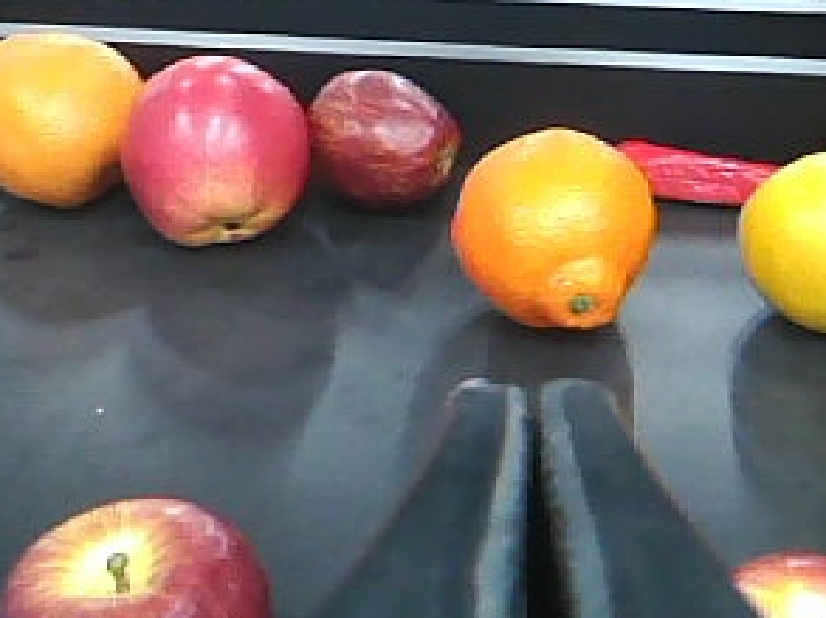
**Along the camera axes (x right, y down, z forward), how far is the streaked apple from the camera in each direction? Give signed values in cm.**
-15.6, -0.2, 67.6

